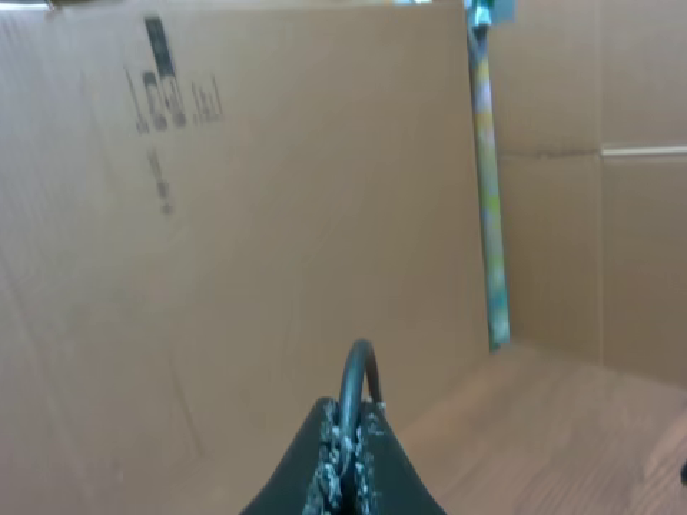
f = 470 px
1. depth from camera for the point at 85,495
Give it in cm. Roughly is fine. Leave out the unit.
55
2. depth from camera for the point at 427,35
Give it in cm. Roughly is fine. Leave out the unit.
81
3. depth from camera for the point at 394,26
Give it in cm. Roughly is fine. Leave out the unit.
76
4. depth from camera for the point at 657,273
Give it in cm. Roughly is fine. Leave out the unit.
81
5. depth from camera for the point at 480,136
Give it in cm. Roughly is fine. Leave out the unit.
96
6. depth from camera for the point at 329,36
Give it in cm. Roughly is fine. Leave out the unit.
68
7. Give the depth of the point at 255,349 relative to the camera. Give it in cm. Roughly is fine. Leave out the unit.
67
